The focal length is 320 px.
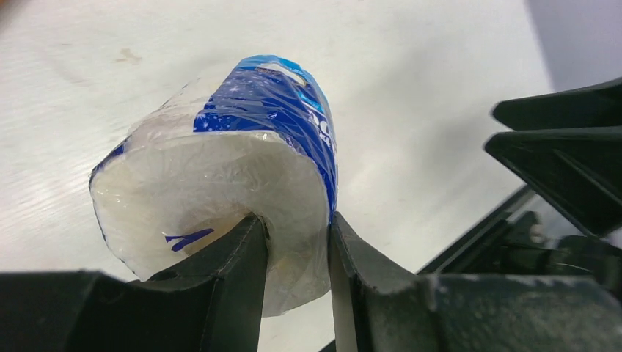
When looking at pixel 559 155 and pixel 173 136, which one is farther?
pixel 559 155

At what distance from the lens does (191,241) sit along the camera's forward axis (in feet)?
0.421

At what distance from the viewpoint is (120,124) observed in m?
0.274

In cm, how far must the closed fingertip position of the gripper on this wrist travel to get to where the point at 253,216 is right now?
2.9

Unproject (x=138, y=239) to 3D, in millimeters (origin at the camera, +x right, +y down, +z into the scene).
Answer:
(-69, 24, 127)

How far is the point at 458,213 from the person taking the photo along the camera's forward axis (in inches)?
17.26

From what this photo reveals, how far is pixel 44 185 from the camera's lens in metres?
0.252

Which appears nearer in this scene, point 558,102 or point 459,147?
point 558,102

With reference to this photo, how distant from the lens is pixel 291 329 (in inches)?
13.22

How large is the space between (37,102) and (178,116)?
0.732 ft

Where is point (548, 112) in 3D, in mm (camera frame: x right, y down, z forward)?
(182, -51, 238)

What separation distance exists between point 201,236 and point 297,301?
52 mm

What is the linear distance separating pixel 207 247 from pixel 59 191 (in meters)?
0.236

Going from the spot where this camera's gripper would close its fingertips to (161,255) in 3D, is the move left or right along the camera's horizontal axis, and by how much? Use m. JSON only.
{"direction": "left", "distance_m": 0.056}

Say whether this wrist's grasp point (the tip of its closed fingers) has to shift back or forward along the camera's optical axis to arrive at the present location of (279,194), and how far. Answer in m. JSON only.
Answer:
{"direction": "back", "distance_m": 0.030}

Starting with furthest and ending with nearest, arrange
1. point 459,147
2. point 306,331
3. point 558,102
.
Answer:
point 459,147, point 306,331, point 558,102

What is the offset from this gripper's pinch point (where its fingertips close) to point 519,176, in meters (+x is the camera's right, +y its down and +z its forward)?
(0.136, -0.019, 0.046)

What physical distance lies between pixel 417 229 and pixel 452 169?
0.331 feet

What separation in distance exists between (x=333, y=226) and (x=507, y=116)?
214 millimetres

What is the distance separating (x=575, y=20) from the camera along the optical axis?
492mm

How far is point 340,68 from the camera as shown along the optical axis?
365mm

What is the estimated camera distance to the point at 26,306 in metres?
0.031

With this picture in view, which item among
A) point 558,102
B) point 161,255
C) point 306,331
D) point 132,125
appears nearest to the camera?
point 161,255

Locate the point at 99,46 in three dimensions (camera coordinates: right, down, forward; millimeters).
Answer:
(-180, -114, 268)

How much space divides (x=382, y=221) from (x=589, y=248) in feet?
0.755

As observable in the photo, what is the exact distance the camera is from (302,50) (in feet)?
1.136
